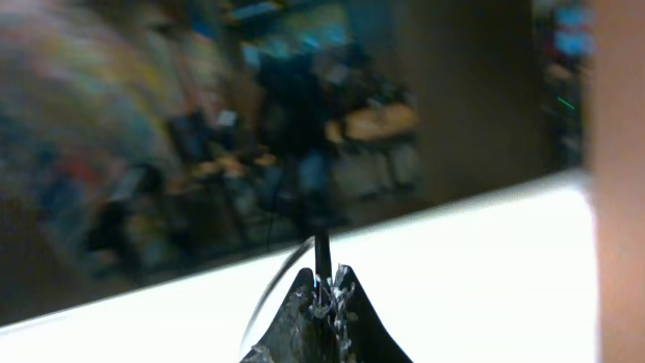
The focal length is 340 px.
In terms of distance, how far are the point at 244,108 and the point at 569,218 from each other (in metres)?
2.14

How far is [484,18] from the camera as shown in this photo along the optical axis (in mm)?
1253

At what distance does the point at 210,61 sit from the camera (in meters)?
2.39

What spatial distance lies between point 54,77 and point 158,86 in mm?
620

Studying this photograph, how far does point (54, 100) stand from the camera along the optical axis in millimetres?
2204

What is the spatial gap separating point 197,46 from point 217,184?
1.01 metres

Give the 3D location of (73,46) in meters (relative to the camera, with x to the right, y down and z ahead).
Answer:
(-1.642, -0.892, 2.190)

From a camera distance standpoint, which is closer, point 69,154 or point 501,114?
point 501,114

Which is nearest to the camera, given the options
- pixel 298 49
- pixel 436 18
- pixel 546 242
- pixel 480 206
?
pixel 546 242

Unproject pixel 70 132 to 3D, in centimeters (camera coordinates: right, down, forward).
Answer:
(-171.3, -33.2, 226.4)

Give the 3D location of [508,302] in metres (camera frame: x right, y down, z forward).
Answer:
(0.305, 0.198, 0.552)

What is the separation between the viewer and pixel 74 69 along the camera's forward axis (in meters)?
2.21

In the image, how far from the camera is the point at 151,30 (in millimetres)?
2351

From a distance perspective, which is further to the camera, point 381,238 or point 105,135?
point 105,135

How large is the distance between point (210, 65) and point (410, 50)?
1.61 metres

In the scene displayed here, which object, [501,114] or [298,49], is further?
[298,49]

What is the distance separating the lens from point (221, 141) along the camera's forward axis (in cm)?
236.2

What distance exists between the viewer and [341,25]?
2.20 m

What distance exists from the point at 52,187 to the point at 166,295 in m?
2.30

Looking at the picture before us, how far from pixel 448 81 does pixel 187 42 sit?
6.351ft

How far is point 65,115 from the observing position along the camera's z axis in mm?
2239

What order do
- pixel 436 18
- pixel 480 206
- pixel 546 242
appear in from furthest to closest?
1. pixel 436 18
2. pixel 480 206
3. pixel 546 242

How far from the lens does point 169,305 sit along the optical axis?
1.858 feet
